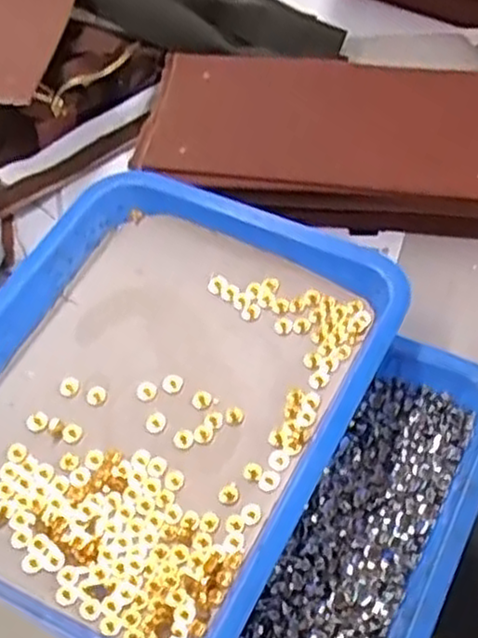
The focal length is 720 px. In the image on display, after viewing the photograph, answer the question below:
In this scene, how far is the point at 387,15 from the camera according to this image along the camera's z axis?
2.154 feet

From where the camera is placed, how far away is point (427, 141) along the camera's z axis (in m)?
0.49

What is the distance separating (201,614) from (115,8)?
462 mm

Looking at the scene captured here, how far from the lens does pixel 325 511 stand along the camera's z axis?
40.0 cm

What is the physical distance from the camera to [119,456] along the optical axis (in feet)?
1.33

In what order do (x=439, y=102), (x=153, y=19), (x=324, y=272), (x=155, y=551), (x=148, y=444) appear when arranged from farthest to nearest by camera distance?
(x=153, y=19), (x=439, y=102), (x=324, y=272), (x=148, y=444), (x=155, y=551)

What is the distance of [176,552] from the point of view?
36.9 centimetres

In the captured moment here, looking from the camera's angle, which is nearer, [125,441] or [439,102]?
[125,441]

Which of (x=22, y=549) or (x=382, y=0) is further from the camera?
(x=382, y=0)

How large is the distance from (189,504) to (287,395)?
8.5cm

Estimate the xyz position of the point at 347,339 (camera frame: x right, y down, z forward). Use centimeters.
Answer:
(6.5, 1.4, 43.5)

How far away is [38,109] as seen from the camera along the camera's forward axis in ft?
1.80

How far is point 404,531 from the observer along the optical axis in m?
0.39

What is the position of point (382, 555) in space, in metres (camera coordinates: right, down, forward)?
(0.080, 0.132, 0.384)

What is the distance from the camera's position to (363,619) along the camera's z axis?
1.187 ft

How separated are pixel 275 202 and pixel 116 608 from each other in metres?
0.29

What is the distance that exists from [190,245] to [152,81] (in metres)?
0.17

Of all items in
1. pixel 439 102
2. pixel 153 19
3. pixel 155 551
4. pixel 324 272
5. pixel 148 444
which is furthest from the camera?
pixel 153 19

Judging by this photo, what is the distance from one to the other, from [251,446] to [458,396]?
129mm

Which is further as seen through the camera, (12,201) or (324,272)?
(12,201)

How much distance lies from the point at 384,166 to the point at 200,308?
0.492ft

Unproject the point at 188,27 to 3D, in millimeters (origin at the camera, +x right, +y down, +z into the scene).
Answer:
(-36, -212, 595)

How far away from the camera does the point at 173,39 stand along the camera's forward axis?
0.60 metres
